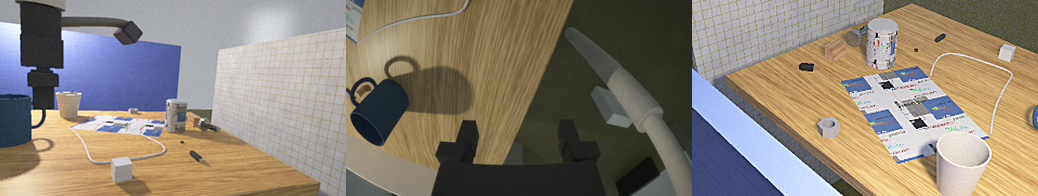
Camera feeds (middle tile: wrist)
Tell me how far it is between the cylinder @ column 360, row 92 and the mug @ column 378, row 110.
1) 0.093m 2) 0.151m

2

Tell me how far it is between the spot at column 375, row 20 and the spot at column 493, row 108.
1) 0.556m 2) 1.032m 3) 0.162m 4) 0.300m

4

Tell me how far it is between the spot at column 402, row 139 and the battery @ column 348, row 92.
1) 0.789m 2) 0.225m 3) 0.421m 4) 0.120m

2

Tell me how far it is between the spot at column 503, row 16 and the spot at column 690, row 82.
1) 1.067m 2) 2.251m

2

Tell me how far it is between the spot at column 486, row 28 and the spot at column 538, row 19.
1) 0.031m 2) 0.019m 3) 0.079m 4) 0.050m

3

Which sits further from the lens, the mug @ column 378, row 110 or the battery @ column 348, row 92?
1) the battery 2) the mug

1

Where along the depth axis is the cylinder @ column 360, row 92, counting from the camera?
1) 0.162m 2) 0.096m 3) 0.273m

3

